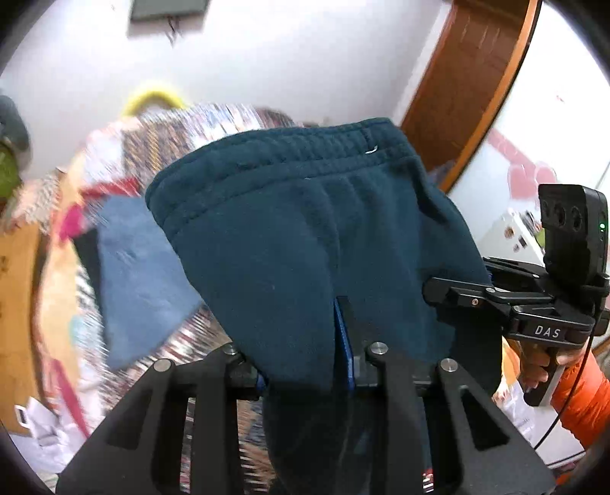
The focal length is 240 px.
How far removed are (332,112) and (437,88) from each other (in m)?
1.039

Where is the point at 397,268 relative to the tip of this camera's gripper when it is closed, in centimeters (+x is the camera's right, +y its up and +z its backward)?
(5.7, 2.1, -0.8)

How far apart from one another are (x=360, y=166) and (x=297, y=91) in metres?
1.612

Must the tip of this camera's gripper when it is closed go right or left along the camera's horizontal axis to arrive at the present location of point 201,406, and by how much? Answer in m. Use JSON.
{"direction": "left", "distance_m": 0.030}

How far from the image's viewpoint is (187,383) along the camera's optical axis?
61 mm

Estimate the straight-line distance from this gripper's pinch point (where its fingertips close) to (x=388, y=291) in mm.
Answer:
51

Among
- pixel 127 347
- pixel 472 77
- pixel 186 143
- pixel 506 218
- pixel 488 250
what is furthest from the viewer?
pixel 472 77

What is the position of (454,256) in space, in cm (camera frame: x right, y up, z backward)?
(11.0, -0.8, -14.9)

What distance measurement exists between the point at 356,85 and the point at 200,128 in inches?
61.10

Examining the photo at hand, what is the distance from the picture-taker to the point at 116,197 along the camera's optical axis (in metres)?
0.345

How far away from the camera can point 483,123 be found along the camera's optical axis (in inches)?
34.68

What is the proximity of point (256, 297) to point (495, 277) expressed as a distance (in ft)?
0.668

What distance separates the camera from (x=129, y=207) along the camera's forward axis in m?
0.347

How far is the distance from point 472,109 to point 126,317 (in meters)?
2.205

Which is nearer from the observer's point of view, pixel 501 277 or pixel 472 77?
pixel 501 277

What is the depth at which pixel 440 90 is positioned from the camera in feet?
4.823

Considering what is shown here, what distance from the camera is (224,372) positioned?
0.066 metres

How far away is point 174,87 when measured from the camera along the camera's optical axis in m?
0.915

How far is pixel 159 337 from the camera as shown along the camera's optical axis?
0.836ft

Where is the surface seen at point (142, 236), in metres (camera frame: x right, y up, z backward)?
(-0.279, 0.017, -0.331)

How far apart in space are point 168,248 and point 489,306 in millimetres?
408

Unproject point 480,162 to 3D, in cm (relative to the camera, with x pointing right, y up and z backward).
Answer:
(99.5, 47.6, -99.9)

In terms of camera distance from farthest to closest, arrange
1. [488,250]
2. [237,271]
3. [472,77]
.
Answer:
[472,77] → [488,250] → [237,271]

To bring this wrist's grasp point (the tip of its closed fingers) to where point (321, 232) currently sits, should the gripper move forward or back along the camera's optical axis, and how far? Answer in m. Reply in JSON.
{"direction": "back", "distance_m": 0.021}

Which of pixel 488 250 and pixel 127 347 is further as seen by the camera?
pixel 488 250

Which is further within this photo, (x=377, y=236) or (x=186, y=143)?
(x=186, y=143)

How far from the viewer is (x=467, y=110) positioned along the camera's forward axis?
1.300 metres
